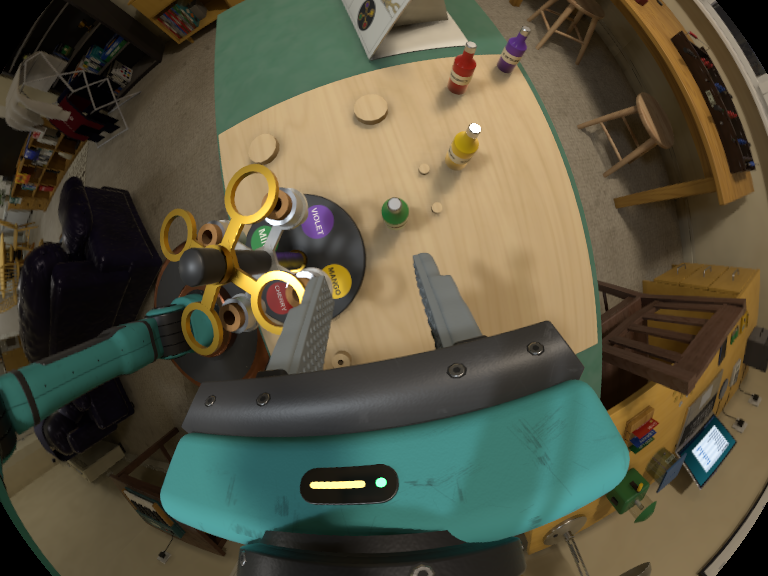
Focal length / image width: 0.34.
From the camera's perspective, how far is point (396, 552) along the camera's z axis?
0.025 m

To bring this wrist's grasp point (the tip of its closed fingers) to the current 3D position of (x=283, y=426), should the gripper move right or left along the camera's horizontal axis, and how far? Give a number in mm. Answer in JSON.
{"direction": "left", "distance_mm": 16}

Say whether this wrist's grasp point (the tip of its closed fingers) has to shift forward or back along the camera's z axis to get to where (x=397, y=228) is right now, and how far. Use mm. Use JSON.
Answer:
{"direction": "forward", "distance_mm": 187}

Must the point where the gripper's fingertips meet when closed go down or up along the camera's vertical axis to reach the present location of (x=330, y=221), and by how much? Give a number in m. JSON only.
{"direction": "up", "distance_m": 0.087}

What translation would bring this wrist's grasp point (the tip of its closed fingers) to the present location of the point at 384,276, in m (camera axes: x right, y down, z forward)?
(0.008, -0.011, 0.221)

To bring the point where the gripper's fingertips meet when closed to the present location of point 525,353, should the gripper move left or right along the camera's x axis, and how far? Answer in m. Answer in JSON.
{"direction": "right", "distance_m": 0.041}

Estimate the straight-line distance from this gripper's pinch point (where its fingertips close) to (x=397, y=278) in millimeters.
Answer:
222

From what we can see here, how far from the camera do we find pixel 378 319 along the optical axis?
0.381 meters

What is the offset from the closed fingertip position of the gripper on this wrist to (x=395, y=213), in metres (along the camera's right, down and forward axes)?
(0.019, -0.073, 0.117)

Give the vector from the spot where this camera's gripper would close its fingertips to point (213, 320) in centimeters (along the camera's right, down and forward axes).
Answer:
(-13.6, 3.2, 3.6)

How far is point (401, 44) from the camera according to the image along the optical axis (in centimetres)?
33.0

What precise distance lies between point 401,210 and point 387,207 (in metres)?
0.016

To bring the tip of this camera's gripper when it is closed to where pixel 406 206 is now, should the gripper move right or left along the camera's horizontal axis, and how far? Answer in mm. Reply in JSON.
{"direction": "right", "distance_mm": 33}

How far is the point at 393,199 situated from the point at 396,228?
82 mm

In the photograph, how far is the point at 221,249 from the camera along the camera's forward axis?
0.569ft

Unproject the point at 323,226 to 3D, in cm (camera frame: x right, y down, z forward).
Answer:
(-8.4, -8.6, 35.6)

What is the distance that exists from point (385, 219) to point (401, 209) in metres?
0.028

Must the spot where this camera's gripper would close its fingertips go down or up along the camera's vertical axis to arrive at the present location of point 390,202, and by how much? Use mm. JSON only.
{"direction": "up", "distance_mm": 80}

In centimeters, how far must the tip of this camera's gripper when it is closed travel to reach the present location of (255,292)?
9.5

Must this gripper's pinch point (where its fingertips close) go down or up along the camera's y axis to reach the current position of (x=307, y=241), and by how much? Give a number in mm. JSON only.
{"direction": "up", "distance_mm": 61}
